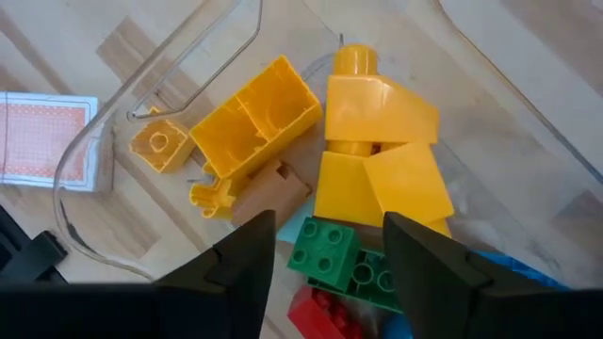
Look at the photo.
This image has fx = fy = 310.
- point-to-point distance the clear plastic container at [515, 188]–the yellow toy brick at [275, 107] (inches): 6.5
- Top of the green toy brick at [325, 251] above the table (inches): 1.7
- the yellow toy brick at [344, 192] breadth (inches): 1.2
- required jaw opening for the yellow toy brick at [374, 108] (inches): 1.4
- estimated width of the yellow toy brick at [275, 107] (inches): 1.6
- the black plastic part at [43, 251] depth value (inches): 9.1
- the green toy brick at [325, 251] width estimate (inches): 1.4
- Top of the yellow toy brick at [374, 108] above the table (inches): 1.4
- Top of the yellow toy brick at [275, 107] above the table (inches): 2.0
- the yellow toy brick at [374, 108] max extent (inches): 2.5
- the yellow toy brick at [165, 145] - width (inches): 1.4
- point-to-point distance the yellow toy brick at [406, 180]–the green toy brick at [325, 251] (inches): 2.4
